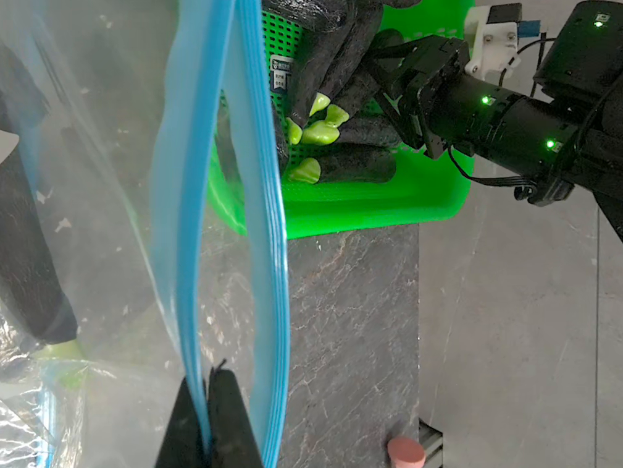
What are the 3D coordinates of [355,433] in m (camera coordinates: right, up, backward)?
(0.043, -0.219, -0.567)

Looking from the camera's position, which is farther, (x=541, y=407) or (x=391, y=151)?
(x=541, y=407)

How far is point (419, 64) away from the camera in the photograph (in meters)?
0.39

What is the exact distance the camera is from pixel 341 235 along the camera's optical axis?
0.51 m

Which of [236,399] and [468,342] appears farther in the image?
[468,342]

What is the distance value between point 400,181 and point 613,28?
229 mm

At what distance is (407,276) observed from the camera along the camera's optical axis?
0.64 meters

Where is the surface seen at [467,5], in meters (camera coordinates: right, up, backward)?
(0.166, 0.236, -0.478)

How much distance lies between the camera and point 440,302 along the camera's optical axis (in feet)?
2.37

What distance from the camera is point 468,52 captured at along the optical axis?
0.40m

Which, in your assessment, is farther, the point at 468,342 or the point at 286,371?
the point at 468,342

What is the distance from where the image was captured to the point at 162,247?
8.7 centimetres

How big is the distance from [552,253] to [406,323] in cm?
19.8

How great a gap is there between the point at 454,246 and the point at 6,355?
0.60 metres

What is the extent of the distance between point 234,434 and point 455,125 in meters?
0.36

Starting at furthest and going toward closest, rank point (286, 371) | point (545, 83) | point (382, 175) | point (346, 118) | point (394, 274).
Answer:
point (394, 274)
point (382, 175)
point (346, 118)
point (545, 83)
point (286, 371)

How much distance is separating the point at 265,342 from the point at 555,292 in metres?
0.61

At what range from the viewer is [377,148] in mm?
482

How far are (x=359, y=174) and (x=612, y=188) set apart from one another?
0.667ft

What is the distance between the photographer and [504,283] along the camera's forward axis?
667 mm

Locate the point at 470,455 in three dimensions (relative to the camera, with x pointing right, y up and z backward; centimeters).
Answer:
(21.5, -29.3, -73.3)

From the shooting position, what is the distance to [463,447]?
0.74m

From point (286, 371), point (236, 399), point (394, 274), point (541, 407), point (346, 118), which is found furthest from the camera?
point (541, 407)
